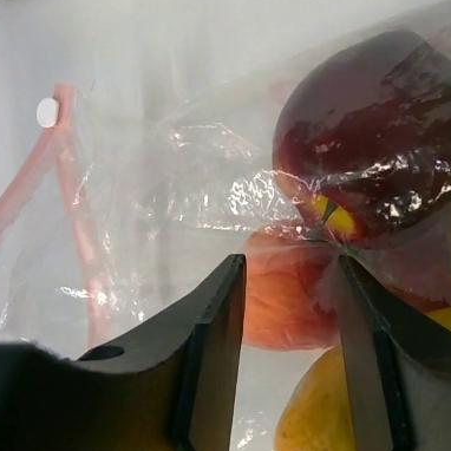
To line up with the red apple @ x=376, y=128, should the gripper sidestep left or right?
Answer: right
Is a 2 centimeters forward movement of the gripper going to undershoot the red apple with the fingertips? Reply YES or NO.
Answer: YES
